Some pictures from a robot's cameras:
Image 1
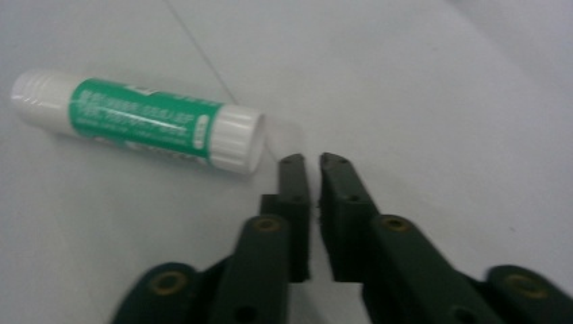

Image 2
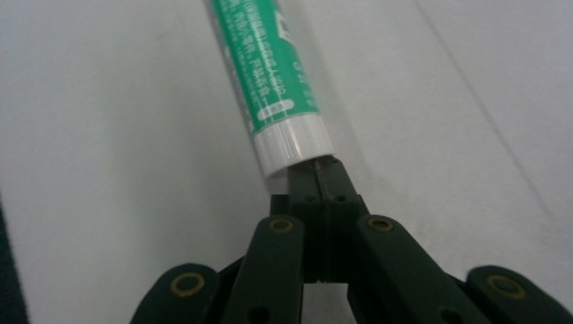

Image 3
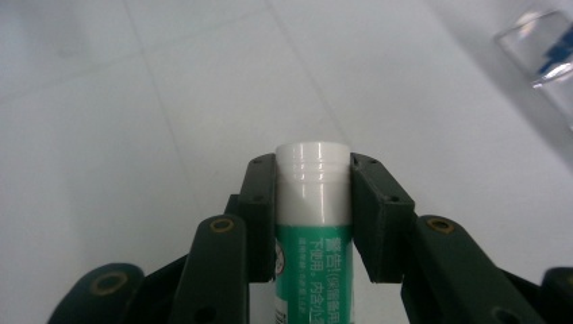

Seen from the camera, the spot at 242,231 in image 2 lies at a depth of 4 inches.
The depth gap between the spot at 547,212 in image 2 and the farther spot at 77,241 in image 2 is 1 inch.
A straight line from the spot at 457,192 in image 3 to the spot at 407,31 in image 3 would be 4 inches long.
